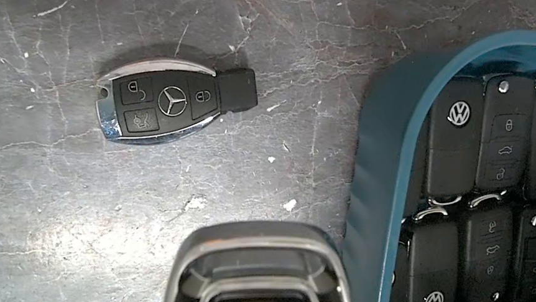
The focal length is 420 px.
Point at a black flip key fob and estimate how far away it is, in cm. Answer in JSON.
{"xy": [487, 223], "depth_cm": 24.0}
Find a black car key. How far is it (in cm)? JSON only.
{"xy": [507, 88], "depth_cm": 22.7}
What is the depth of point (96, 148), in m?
0.202
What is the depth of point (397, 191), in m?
0.169
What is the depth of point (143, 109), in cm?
18.9
